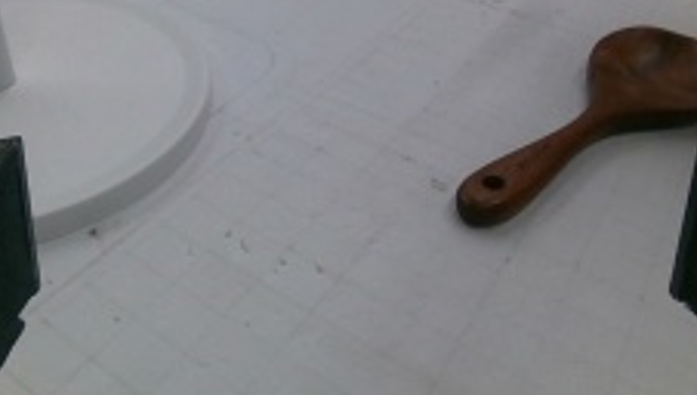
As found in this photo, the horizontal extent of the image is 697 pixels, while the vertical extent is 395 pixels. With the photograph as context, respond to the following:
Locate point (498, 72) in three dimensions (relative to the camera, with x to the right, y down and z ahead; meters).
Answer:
(0.083, -0.071, 0.379)

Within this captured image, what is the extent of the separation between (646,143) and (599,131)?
0.032m

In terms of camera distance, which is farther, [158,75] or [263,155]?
[158,75]

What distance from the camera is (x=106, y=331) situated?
0.226 meters

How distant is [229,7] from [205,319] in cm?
23.6

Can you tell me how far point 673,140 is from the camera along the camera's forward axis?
346 millimetres

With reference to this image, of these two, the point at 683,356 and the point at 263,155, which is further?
the point at 263,155

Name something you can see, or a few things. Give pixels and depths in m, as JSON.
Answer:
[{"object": "spoon", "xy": [602, 106], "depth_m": 0.334}]

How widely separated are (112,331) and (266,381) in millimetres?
55

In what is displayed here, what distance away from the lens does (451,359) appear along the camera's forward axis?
0.772ft

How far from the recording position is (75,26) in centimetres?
35.4

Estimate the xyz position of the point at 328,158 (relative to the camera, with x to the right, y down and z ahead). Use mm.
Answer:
(-10, -18, 307)

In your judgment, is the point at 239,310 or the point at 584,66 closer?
the point at 239,310

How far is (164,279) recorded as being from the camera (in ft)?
0.806

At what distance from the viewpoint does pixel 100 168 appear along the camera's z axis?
0.270 metres

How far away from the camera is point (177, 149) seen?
0.289 metres

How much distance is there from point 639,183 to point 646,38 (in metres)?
0.116

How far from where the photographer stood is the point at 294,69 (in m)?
0.361
